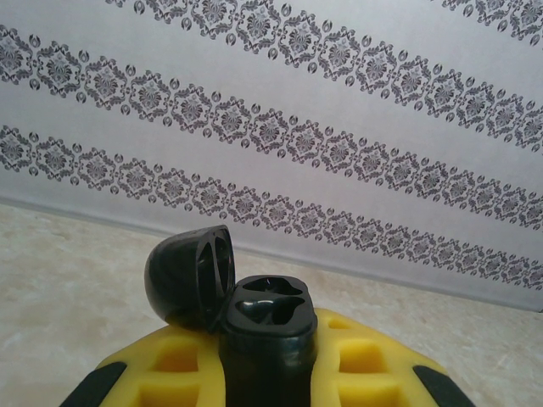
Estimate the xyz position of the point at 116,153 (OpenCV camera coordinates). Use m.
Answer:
(-0.228, -0.081, 0.507)

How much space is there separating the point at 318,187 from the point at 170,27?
0.32 m

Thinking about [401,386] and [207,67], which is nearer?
[401,386]

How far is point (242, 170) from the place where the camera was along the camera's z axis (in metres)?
0.54

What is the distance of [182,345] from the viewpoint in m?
0.07

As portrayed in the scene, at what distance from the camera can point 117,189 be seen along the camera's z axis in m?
0.54

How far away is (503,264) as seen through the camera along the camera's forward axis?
27.12 inches

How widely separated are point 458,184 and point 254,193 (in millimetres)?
361

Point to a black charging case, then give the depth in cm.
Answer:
(265,315), 8.3 cm

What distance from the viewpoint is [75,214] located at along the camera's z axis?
0.54m

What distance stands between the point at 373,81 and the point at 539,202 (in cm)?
41.6

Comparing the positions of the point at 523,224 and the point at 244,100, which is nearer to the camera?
the point at 244,100

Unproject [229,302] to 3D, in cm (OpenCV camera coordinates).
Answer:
(-0.9, 2.3, 8.1)

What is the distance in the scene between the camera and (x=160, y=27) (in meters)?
0.43

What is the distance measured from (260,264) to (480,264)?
0.47m

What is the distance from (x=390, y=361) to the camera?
64 mm

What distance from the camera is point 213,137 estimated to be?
0.51 meters

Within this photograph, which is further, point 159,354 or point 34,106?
point 34,106
